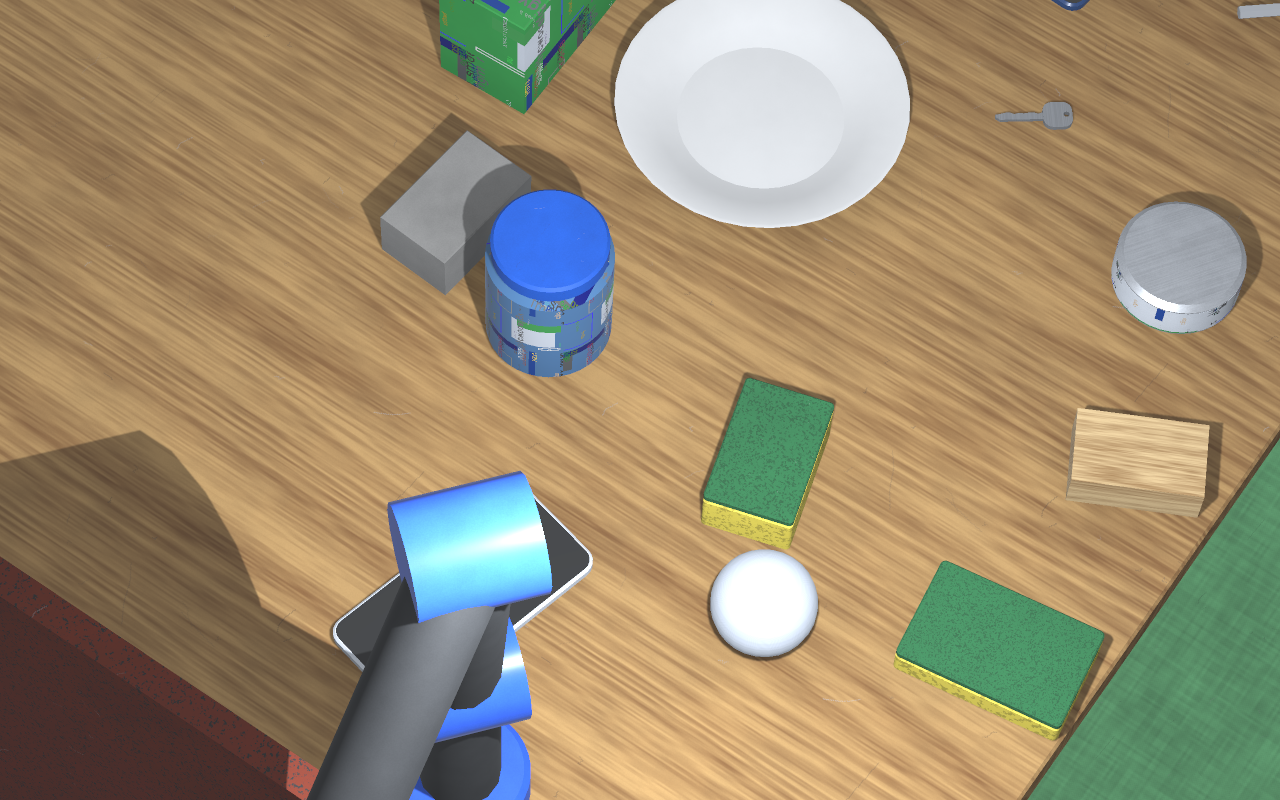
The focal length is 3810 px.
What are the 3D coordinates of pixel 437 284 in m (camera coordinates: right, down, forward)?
(-0.132, -0.075, 2.491)

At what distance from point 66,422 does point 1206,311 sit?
73.9cm

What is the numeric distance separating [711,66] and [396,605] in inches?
28.53

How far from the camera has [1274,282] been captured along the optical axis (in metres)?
2.520

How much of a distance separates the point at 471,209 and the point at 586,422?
0.159 m

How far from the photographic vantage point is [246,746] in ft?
7.091

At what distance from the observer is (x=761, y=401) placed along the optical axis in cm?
242.0

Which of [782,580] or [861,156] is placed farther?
[861,156]

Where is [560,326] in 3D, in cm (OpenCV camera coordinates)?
(-5.0, -4.6, 240.5)

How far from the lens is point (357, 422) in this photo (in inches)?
96.40

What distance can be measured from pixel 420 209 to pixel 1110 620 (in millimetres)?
517

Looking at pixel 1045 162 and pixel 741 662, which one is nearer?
pixel 741 662

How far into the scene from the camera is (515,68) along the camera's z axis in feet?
8.275

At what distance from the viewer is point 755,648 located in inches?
92.12

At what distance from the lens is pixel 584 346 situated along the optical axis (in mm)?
2441

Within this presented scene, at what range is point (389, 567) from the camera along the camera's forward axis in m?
2.400

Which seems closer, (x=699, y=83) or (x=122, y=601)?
(x=122, y=601)
